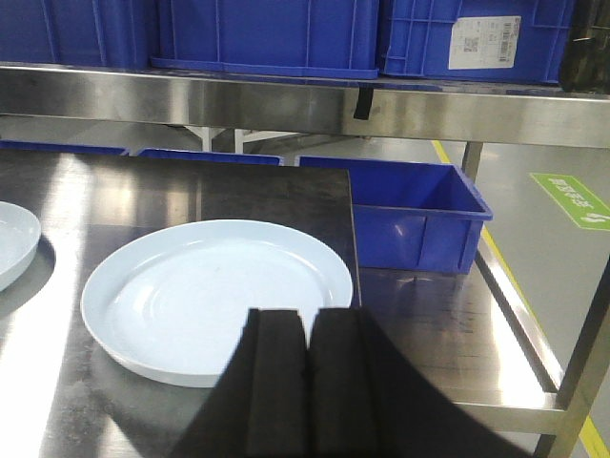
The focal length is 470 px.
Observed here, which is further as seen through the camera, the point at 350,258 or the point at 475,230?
the point at 475,230

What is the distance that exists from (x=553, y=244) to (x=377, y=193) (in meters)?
0.878

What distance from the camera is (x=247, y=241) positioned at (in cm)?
42.5

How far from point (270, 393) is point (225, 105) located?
545 mm

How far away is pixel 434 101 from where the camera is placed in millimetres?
569

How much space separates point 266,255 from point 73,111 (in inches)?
14.46

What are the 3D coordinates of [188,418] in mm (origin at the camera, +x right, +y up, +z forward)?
(-65, -114, 265)

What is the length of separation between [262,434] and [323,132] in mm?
547

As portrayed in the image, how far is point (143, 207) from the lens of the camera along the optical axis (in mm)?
496

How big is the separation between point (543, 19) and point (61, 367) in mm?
754

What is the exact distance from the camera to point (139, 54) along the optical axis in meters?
0.701

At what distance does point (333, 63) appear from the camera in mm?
752

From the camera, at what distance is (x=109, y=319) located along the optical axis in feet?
1.071

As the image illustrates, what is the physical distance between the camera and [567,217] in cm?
200.4

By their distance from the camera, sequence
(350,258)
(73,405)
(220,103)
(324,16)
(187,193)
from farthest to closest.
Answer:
(324,16), (220,103), (187,193), (350,258), (73,405)

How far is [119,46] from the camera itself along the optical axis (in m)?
0.651

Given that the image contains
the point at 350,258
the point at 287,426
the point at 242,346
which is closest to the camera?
the point at 287,426

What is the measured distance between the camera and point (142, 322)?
33.0cm

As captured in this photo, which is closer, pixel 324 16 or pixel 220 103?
pixel 220 103

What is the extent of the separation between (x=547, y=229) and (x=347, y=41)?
1.518m

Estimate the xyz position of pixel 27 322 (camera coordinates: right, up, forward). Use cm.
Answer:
(-19.0, -7.5, 32.6)

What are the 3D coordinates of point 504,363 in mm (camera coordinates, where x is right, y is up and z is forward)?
(370, -279, 888)

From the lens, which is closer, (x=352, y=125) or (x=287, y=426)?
(x=287, y=426)
